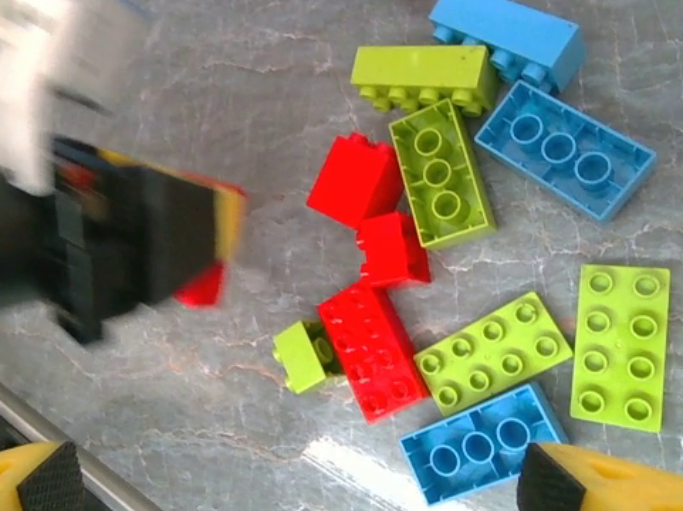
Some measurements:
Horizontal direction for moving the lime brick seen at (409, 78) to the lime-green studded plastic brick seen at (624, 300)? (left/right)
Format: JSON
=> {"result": "right"}
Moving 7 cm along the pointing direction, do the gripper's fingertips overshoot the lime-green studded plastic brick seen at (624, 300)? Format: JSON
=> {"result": false}
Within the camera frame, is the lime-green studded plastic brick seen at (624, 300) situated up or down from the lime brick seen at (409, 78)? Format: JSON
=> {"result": "down"}
